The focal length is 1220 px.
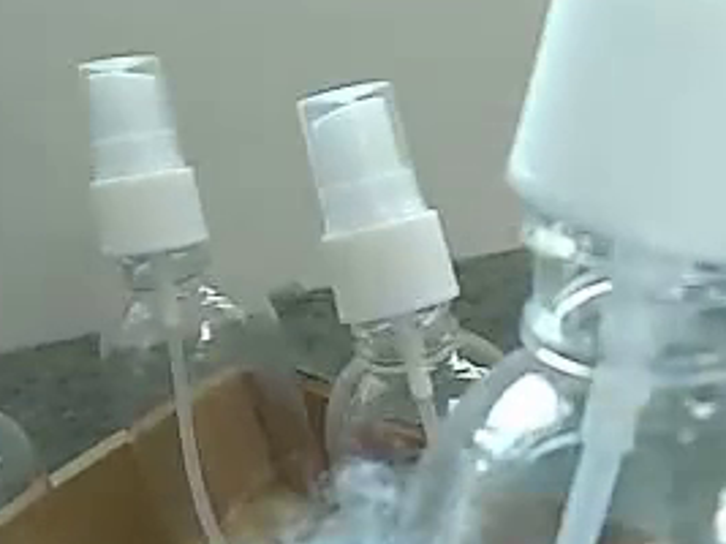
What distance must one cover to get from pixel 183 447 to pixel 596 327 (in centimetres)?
21.7

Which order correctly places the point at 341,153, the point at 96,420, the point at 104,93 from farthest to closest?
the point at 96,420, the point at 104,93, the point at 341,153

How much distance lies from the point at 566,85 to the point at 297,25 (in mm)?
365

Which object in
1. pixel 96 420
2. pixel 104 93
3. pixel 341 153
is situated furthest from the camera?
pixel 96 420

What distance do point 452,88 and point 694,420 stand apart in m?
0.368

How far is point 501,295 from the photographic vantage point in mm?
472

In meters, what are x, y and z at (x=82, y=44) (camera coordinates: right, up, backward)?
(-0.093, 0.076, -0.439)

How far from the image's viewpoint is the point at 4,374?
510mm

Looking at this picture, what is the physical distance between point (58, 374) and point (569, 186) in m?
0.440

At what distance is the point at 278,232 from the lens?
0.469 metres

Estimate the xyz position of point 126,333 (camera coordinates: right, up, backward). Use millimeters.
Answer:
(-53, -14, -286)

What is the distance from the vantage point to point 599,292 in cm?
8.7

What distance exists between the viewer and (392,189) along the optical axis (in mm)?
231

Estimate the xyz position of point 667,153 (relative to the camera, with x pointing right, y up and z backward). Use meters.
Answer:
(0.020, 0.008, -0.079)

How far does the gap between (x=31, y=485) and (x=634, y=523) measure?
0.706ft

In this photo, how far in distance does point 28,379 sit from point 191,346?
234 mm

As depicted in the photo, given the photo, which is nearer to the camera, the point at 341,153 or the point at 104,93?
the point at 341,153

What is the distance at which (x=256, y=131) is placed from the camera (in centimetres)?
45.3

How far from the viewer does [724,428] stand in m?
0.090

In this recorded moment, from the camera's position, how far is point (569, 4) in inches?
3.23

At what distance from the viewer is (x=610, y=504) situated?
8.9 centimetres

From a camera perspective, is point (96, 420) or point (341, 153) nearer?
point (341, 153)

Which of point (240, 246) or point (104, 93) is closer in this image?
point (104, 93)
